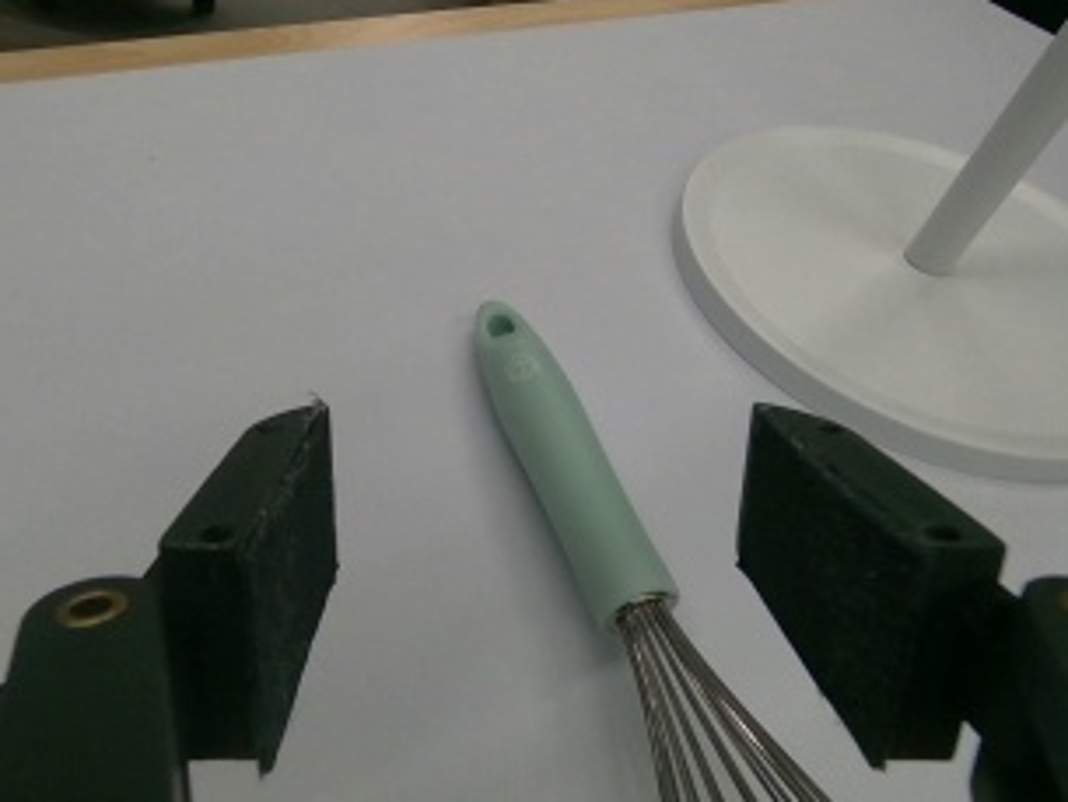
Operator: Quick one: is the handle near x=621, y=572 under 4 cm wide? Write 1 for yes and 0 for no.
Robot: 1
